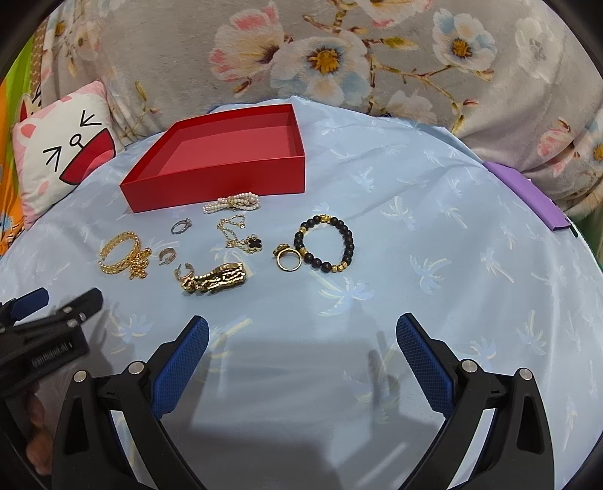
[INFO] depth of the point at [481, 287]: 0.17 m.
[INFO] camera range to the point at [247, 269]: 0.19 m.
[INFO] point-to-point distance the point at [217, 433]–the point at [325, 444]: 0.06 m.
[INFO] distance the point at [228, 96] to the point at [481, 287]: 0.61 m.
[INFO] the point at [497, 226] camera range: 0.24 m.
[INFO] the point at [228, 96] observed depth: 0.45 m.
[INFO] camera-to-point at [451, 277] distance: 0.18 m.
